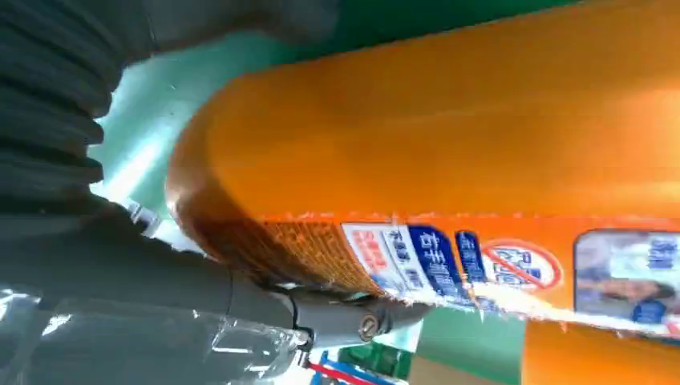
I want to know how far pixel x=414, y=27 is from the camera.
About 101mm
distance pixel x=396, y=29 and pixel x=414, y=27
About 5mm
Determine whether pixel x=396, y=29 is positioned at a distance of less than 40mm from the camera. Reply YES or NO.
NO
